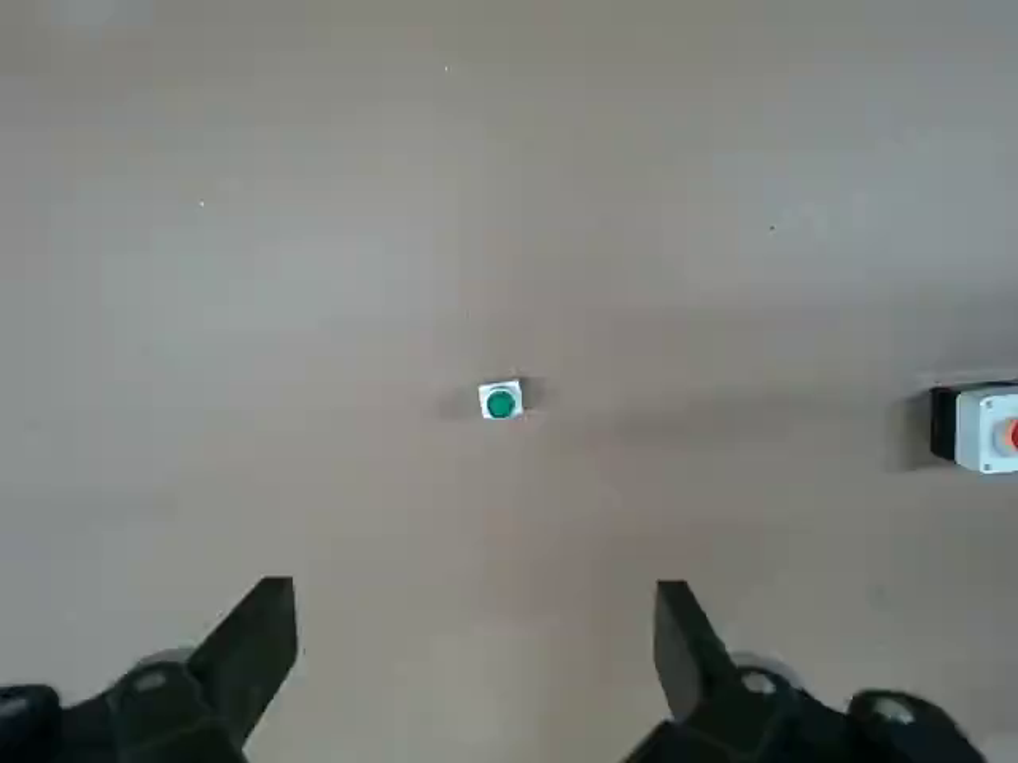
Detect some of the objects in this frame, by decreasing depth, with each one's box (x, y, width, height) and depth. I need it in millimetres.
1. emergency stop button box: [931, 383, 87, 91], 554 mm
2. white cube with green dot: [479, 378, 46, 42], 545 mm

